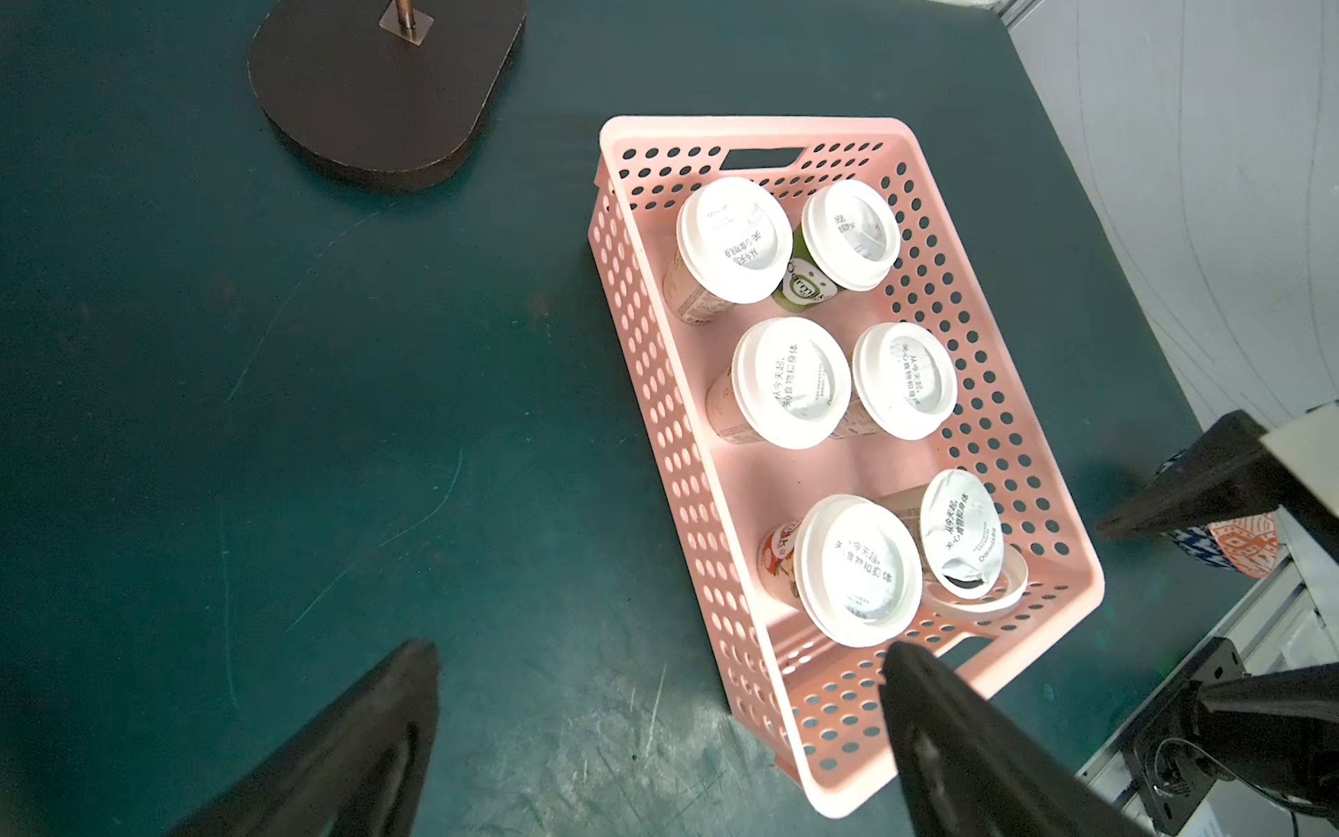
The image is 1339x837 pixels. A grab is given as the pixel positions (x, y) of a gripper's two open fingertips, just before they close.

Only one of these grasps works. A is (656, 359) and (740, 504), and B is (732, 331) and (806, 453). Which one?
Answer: B

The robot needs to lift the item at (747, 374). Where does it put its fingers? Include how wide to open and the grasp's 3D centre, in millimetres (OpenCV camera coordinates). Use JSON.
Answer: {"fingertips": [[734, 324], [802, 464]], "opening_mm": 90, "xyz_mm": [65, -7, 288]}

